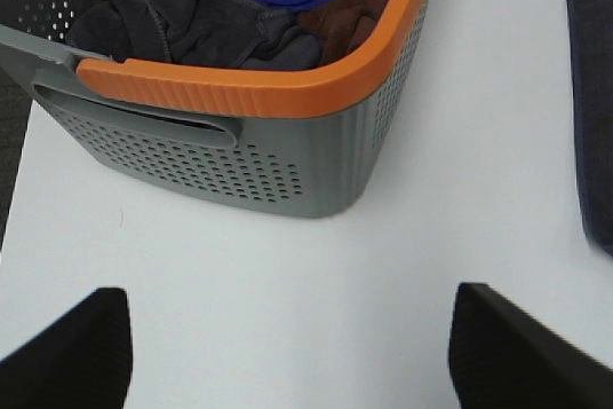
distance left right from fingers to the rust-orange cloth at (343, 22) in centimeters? It comes to 3.9 cm right.
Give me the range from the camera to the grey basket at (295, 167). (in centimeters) About 32.8 cm.
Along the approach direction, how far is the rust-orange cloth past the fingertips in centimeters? I'd say 27.6 cm.
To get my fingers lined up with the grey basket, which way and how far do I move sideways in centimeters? That's 0.7 cm right.
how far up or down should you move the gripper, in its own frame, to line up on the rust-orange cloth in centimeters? Offset is 3.7 cm up.
